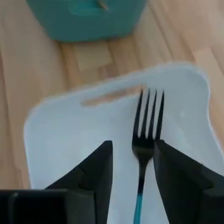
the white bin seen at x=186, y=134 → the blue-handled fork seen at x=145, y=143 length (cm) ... 5
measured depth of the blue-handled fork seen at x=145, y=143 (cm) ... 19
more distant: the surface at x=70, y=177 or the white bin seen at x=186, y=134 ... white bin seen at x=186, y=134
